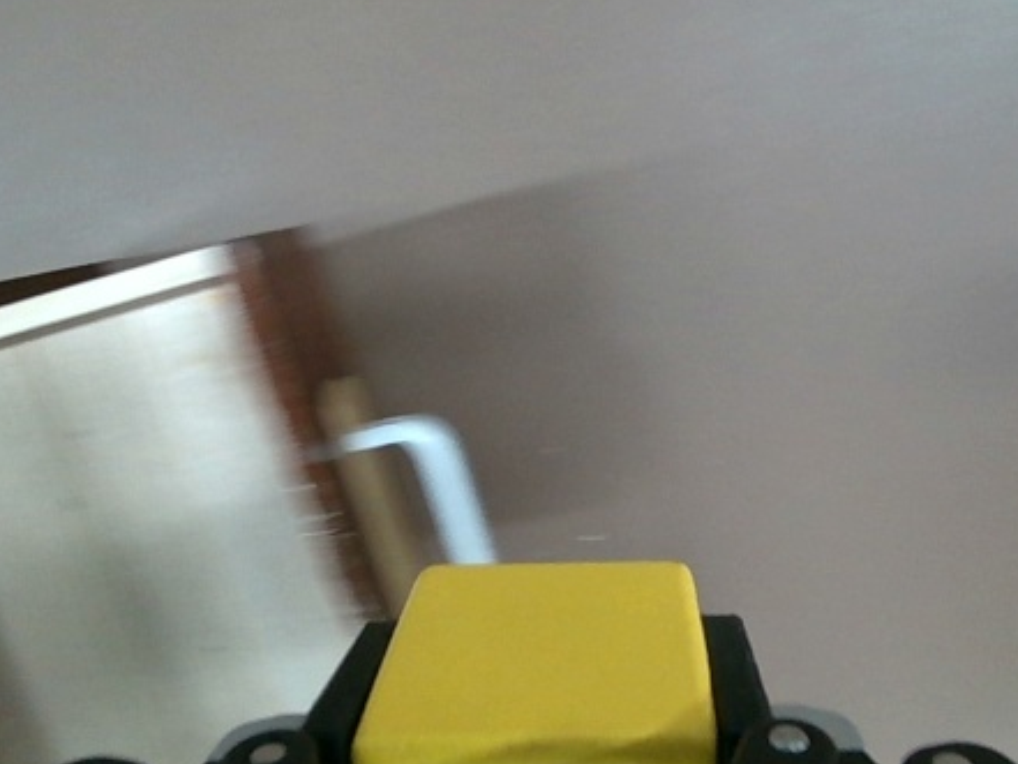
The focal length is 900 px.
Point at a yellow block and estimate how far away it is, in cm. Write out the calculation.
Location: (536, 737)
Edges: (361, 724), (714, 724)
Size in pixels = 714 - 361 = 353 px
Physical size ~ 4.8 cm
Distance = focal length * physical size / size in pixels = 900 * 4.8 / 353 = 12.2 cm
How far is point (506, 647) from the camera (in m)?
0.136
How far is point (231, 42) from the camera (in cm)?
45.3
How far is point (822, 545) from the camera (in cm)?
49.8
